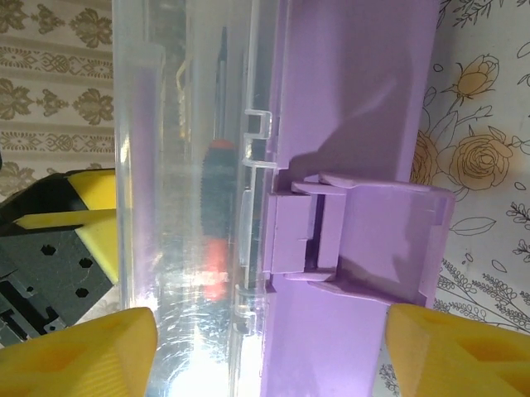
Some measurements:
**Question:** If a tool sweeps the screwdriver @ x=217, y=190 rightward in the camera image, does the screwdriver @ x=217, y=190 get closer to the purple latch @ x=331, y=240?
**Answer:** yes

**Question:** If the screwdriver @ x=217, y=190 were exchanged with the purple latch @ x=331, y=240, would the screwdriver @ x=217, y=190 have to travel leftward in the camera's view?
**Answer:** no

